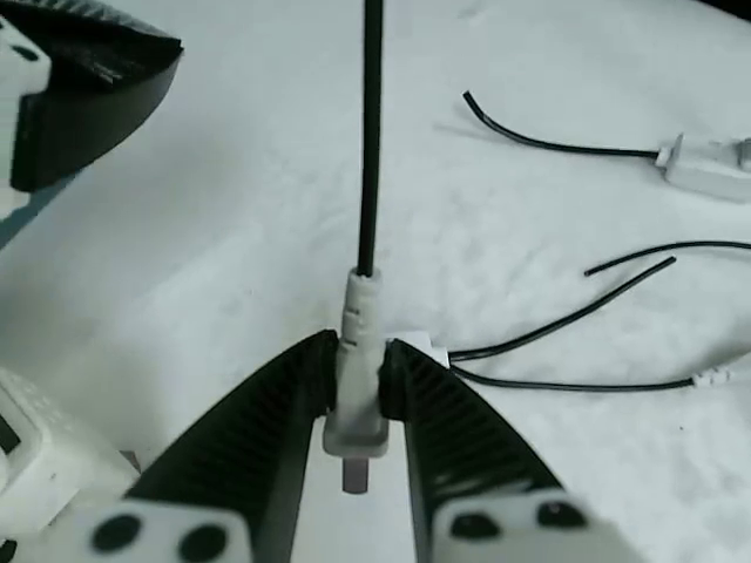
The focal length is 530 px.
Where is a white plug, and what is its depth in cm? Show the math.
Position in the image: (708, 167)
Opposite edges: (702, 192), (706, 139)
Size in the image = √((706 − 702)² + (192 − 139)²) = 53 px
Real size ≈ 3.1 cm
Depth = focal length × real size / size in the image = 530 × 3.1 / 53 = 31.0 cm
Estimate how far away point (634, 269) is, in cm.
29.3
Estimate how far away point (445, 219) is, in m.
0.33
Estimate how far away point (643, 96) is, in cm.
36.7
